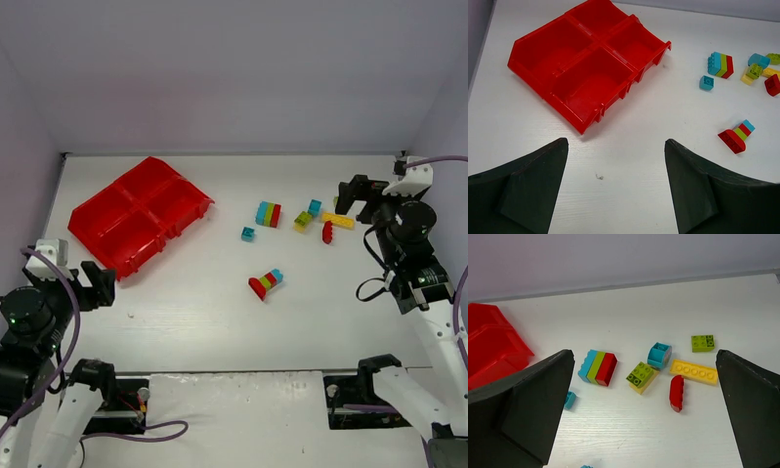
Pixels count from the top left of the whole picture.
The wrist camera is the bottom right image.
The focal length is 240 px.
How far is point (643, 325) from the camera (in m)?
0.58
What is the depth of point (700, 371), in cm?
47.7
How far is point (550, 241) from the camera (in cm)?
59.9
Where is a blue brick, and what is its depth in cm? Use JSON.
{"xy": [659, 355], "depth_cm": 47.4}
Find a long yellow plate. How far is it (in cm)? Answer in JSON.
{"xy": [693, 371], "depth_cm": 47.9}
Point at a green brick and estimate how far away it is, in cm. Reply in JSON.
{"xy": [702, 342], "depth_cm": 50.4}
